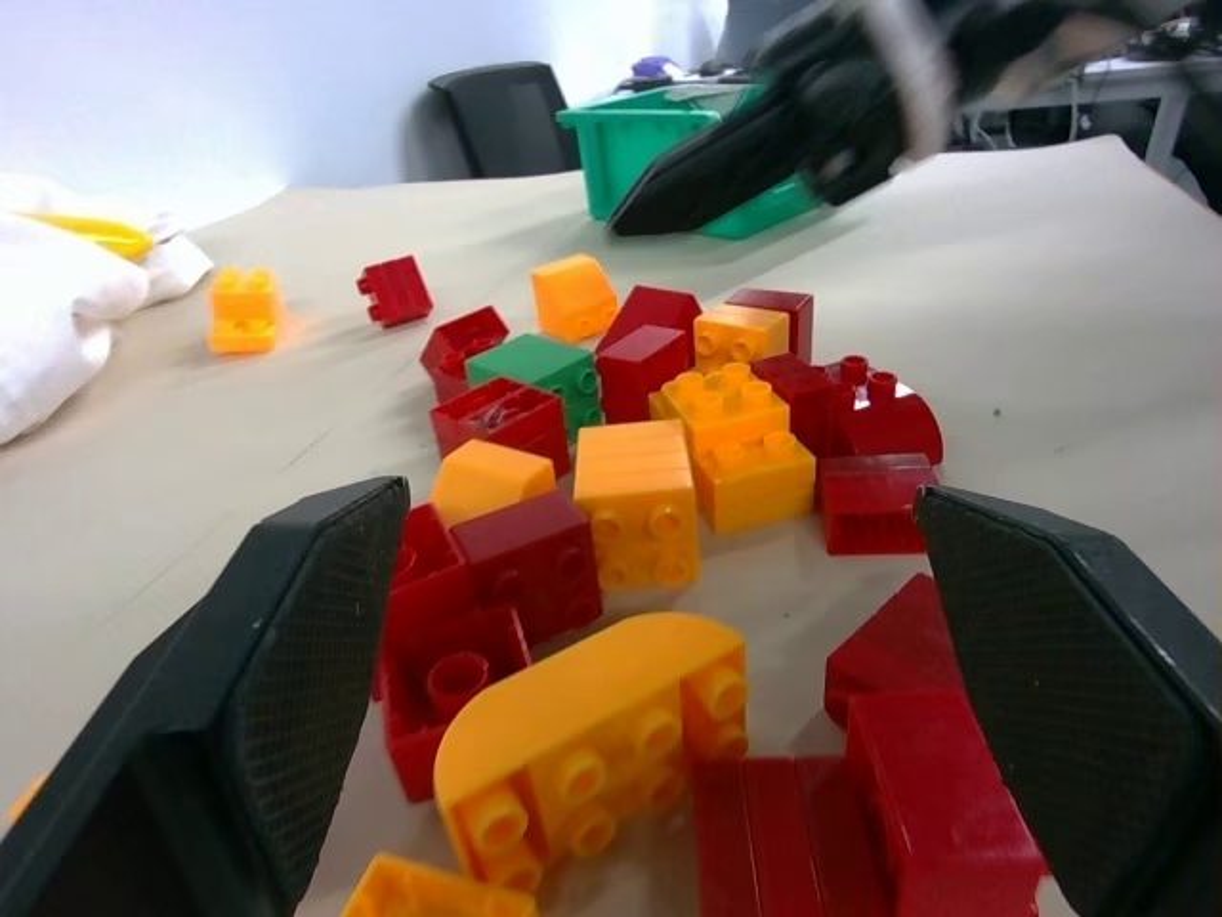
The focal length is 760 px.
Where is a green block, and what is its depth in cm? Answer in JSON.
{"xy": [537, 362], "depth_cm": 28.2}
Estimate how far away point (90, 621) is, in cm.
23.5
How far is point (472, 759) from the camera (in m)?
0.126
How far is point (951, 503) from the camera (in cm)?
9.3
